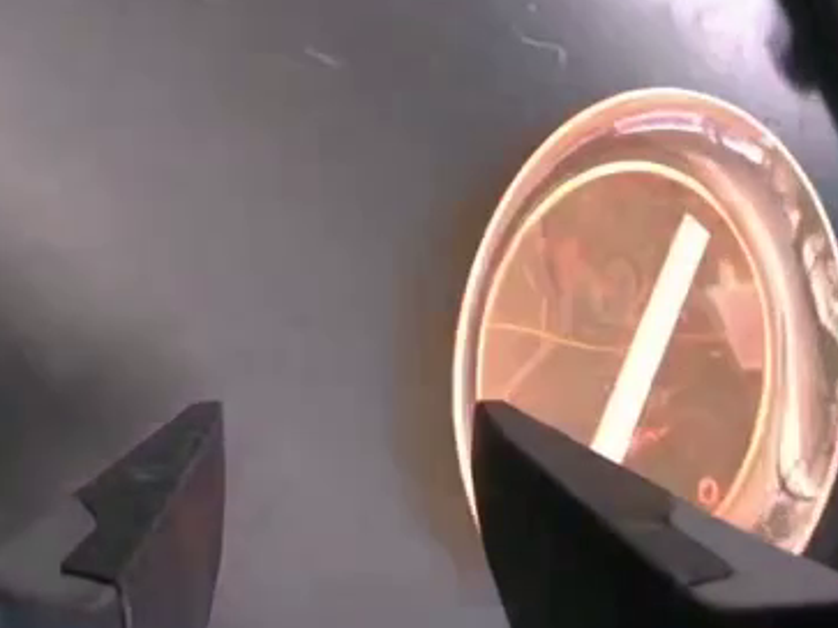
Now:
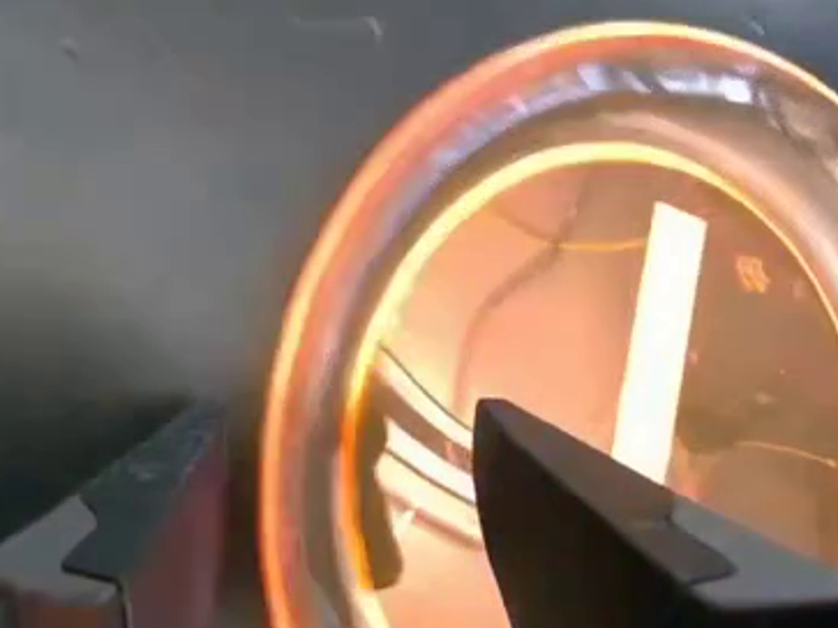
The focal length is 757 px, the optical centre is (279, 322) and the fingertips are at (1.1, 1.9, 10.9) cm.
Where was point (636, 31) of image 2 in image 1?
[709, 100]
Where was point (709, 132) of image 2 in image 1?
[726, 173]
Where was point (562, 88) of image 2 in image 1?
[657, 123]
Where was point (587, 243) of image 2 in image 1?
[646, 225]
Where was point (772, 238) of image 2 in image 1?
[740, 248]
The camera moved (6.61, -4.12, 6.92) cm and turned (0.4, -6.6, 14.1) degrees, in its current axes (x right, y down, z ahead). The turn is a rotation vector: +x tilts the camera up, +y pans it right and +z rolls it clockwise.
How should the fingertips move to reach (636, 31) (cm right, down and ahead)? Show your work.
In image 1: (709, 100)
Lens distortion: small
Without the rotation = (709, 100) rotated by (-0.4, 6.6, -14.1) degrees = (757, -26)
Parallax in x = 757 - 636 = 121 px
Pixels from centre = 757 - 279 = 478 px
Depth = (focal length * move right - pixels from centre * move ahead) / parallax = (757 * 6.61 - 478 * 6.92) / 121 = (5003.77 - 3307.76) / 121 = 1696.01 / 121 = 14.0 cm
Right of the camera = (x - centre x) * depth / focal length = (636 - 279) * 14.0 / 757 = 6.6 cm
Down from the camera = (y - centre y) * depth / focal length = (31 - 322) * 14.0 / 757 = -5.4 cm
Offset = (right, down, depth) - fingertips = (6.6, -5.4, 14.0) - (1.1, 1.9, 10.9) = (5.5, -7.3, 3.1) cm
Between the fingers? no
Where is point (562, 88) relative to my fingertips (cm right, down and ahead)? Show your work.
In image 1: (657, 123)
Lens distortion: small
Without the rotation = (657, 123) rotated by (-0.4, 6.6, -14.1) degrees = (706, 14)
Parallax in x = 706 - 562 = 144 px
Pixels from centre = 706 - 279 = 427 px
Depth = (focal length * move right - pixels from centre * move ahead) / parallax = (757 * 6.61 - 427 * 6.92) / 144 = (5003.77 - 2954.84) / 144 = 2048.93 / 144 = 14.2 cm
Right of the camera = (x - centre x) * depth / focal length = (562 - 279) * 14.2 / 757 = 5.3 cm
Down from the camera = (y - centre y) * depth / focal length = (88 - 322) * 14.2 / 757 = -4.4 cm
Offset = (right, down, depth) - fingertips = (5.3, -4.4, 14.2) - (1.1, 1.9, 10.9) = (4.2, -6.3, 3.3) cm
Between the fingers? no
